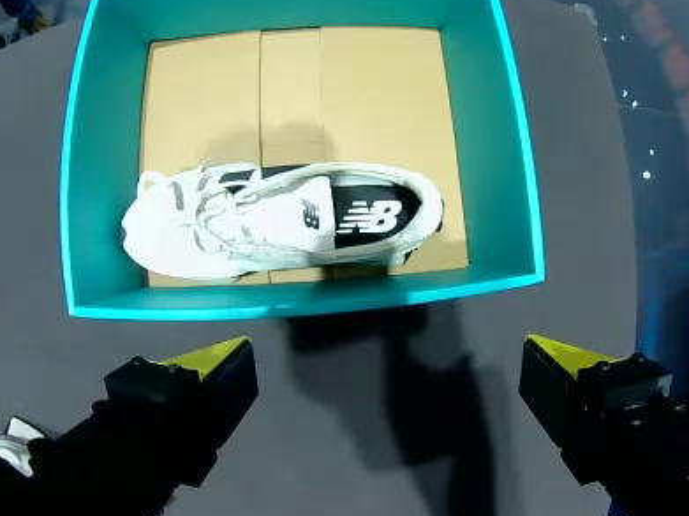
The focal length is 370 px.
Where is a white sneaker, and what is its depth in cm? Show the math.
Location: (210, 222)
Edges: (279, 169), (287, 267)
Apparent span = sqrt((287 - 279)^2 + (267 - 169)^2) = 98 px
Physical span ≈ 7.5 cm
Distance = focal length * physical span / apparent span = 370 * 7.5 / 98 = 28.3 cm
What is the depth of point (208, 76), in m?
0.362
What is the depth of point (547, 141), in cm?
44.0
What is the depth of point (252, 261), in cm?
27.7
